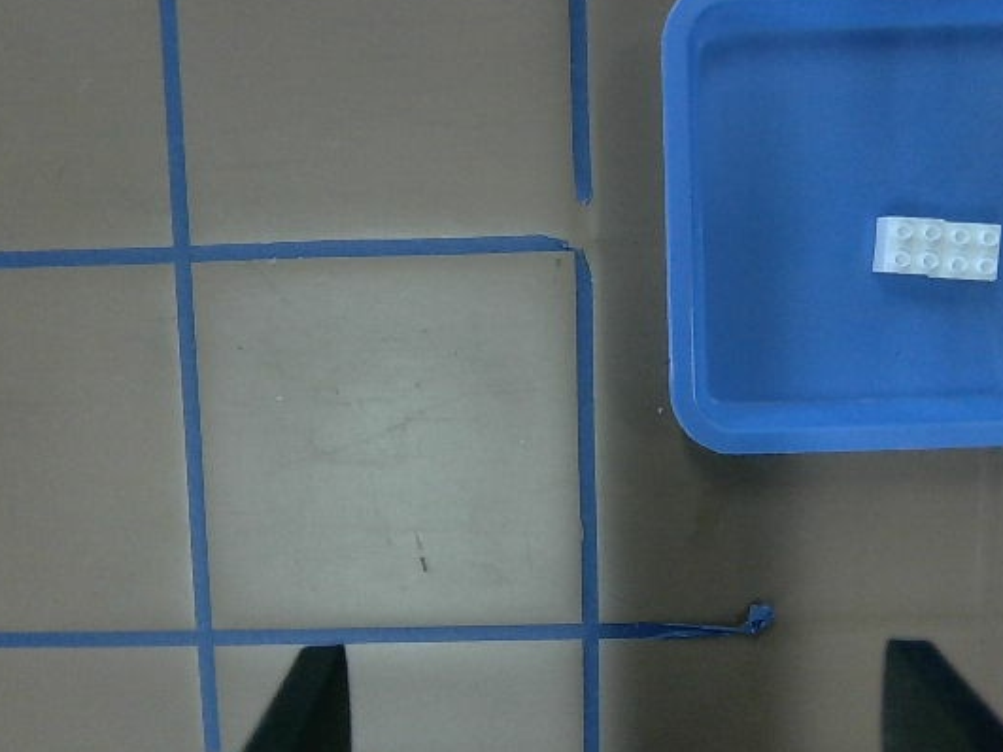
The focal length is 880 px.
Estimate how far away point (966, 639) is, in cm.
54.0
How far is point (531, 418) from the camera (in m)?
0.532
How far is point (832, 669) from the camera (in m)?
0.543
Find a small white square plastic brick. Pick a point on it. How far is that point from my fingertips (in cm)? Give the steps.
Where the fingertips would meet: at (620, 652), depth ≈ 16.0 cm
Small white square plastic brick: at (960, 250), depth ≈ 49.7 cm
Ahead = object depth − fingertip depth = 49.7 − 16.0 = 33.7 cm
Right of the fingertips ≈ 21.9 cm
Down from the fingertips ≈ -10.7 cm
Distance = √(ahead² + right² + down²) = √(33.7² + 21.9² + (-10.7)²) = 41.6 cm
